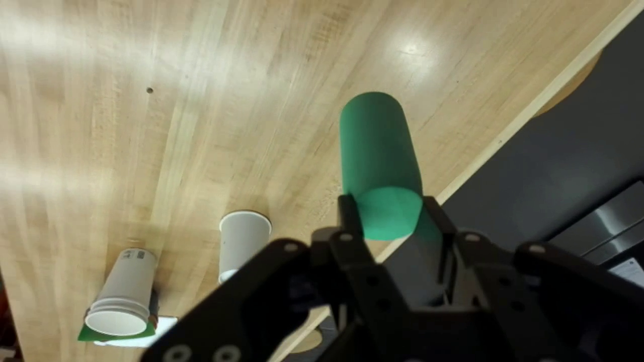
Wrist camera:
From the spot at pixel (108, 235) to the green cylinder near (380, 146) it is 21.1 inches.
When the spot at pixel (108, 235) and the green cylinder near (380, 146) are compared by distance to the camera, the closer is the green cylinder near (380, 146).
The distance from the camera to the tabletop near (226, 126) is 17.1 inches.
Measured from the camera, the spot at pixel (615, 222) is 79.1 inches away.
Looking at the spot at pixel (516, 207) and the spot at pixel (376, 314), the camera sits closer to the spot at pixel (376, 314).
The real-world distance between the spot at pixel (516, 207) and the tabletop near (226, 126) is approximately 80.8 inches.
